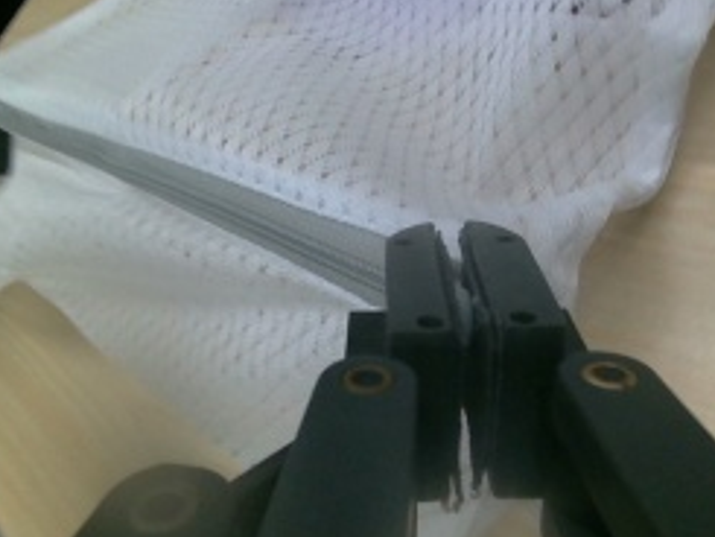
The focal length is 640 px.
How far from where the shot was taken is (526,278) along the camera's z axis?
0.087m

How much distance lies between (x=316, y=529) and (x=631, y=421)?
0.032m

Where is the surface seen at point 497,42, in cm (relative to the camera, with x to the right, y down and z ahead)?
(4.0, -6.5, 17.8)

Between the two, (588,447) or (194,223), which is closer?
(588,447)

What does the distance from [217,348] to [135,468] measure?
0.253 ft

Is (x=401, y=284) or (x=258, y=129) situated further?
(x=258, y=129)

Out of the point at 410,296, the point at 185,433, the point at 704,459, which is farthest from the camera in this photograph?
the point at 185,433

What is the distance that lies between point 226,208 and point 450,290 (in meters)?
0.097

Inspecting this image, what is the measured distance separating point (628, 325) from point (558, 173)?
1.59 inches

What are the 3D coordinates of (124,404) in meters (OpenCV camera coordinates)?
(-0.090, 0.052, 0.252)

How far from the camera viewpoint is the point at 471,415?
8.5 centimetres

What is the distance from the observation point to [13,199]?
24.5cm

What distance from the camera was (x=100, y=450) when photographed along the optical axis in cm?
25.2

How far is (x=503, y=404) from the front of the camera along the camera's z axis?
3.05 inches

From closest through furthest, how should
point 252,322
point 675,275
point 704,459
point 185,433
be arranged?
point 704,459 → point 675,275 → point 252,322 → point 185,433

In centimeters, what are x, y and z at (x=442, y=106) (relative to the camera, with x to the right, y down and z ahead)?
(2.4, -4.7, 17.9)

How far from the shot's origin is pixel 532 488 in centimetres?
7.9

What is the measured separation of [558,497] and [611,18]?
0.414 feet

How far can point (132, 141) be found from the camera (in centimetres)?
19.1

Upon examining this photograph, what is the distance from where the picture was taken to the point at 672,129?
5.59 inches

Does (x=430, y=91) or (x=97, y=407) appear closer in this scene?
(x=430, y=91)

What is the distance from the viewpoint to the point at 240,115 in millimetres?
174

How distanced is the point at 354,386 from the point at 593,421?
25 mm
